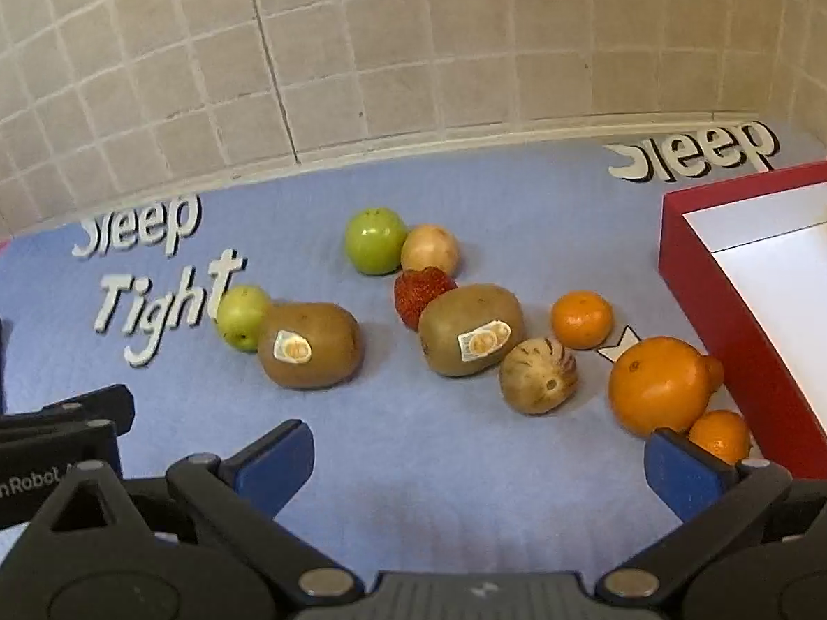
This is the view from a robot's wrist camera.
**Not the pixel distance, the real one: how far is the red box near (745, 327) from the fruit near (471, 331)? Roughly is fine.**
That's roughly 0.16 m.

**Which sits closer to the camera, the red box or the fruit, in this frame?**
That's the red box.

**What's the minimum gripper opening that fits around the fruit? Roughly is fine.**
roughly 0.06 m

